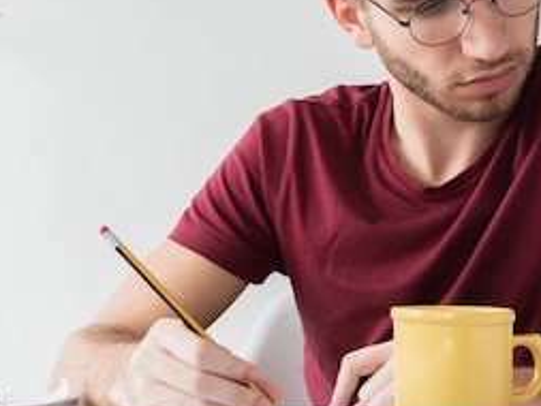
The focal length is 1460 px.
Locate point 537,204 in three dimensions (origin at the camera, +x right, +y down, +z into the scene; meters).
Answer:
(0.33, 0.00, 1.84)

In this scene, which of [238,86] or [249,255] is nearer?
[249,255]

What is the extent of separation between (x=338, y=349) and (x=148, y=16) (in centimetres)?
136

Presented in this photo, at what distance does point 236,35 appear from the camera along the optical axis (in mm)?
3072

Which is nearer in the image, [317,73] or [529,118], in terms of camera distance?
[529,118]

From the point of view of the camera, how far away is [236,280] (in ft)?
6.70

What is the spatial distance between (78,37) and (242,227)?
4.19 feet

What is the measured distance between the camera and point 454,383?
1.15 m

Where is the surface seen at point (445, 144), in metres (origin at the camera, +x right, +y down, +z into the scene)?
(0.23, -0.08, 1.93)

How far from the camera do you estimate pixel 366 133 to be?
202 cm

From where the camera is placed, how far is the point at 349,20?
203cm

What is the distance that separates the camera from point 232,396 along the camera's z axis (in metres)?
1.26

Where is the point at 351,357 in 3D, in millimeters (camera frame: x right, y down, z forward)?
(78, 148, 1404)

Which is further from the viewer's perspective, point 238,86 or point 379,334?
point 238,86

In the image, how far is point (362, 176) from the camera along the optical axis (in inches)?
77.6

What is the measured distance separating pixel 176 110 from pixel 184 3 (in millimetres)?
229

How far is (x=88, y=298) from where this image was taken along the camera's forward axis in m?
3.20

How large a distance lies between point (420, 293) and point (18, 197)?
1.53 meters

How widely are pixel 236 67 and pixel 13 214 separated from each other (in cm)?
60

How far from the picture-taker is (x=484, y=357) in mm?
1157

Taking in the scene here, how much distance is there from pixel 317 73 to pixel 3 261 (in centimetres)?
82
